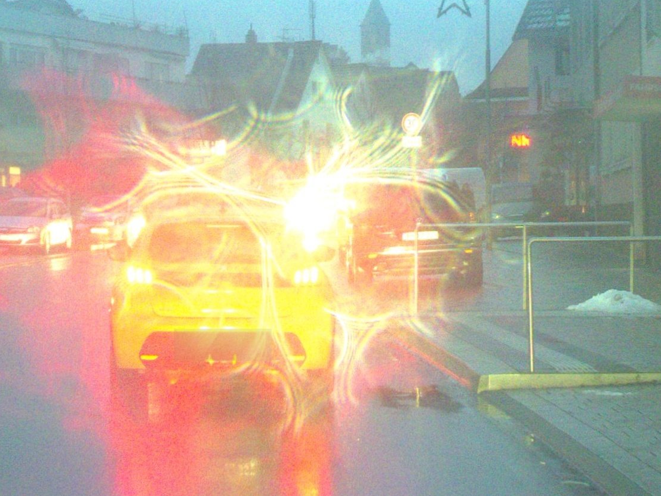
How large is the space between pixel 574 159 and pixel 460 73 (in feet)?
36.0

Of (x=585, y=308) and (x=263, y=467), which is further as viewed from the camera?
(x=585, y=308)

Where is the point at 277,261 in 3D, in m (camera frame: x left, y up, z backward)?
(0.38, -0.10, -14.80)

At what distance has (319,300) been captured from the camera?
48.8ft

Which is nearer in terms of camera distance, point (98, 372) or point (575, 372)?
point (98, 372)

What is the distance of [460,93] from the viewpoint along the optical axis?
58.2 metres

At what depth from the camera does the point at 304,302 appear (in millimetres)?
14808

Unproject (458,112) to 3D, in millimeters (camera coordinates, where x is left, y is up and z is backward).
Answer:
(-3634, 3840, -58231)

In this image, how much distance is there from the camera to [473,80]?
5810cm

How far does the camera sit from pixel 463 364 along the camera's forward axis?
17673 millimetres

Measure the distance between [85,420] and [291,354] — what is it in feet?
5.21

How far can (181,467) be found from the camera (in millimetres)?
14680

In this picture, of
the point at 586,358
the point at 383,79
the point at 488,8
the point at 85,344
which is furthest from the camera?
the point at 383,79

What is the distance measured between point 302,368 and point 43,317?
188 centimetres

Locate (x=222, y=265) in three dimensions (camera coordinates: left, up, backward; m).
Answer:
(0.78, -0.12, -14.78)

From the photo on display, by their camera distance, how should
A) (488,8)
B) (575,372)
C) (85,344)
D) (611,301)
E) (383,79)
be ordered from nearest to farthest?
(85,344) → (575,372) → (611,301) → (488,8) → (383,79)

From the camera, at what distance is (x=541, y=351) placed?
15.7 m

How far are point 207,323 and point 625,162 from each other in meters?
34.4

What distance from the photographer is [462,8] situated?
49.1 meters

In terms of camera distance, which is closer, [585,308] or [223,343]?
[223,343]

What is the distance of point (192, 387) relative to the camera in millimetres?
14643

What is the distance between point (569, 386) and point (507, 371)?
0.51m

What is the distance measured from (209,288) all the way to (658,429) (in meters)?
3.51
